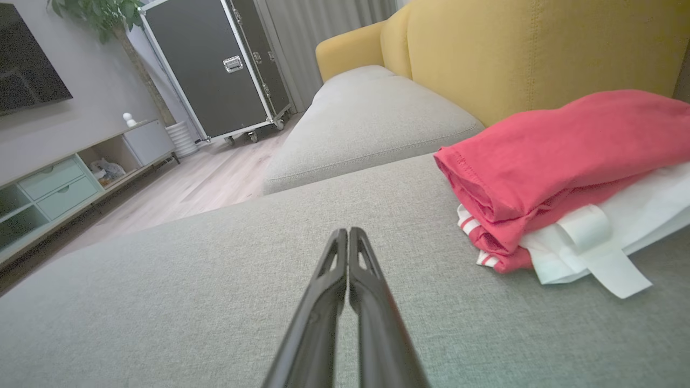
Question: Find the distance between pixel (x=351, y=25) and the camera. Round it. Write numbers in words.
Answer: three hundred four centimetres

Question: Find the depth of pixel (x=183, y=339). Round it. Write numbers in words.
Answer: twenty-one centimetres

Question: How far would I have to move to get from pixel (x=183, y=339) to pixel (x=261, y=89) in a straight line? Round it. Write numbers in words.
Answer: two hundred sixty-one centimetres

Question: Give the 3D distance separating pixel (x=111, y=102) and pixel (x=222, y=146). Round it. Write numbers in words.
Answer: one hundred eight centimetres

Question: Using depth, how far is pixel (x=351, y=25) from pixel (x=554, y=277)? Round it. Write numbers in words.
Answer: three hundred sixty-five centimetres

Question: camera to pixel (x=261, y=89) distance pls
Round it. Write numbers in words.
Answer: two hundred forty-one centimetres

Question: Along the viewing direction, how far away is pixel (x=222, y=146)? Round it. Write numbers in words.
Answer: two hundred ninety-seven centimetres

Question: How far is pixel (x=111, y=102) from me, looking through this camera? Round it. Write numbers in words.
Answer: two hundred fifty-two centimetres

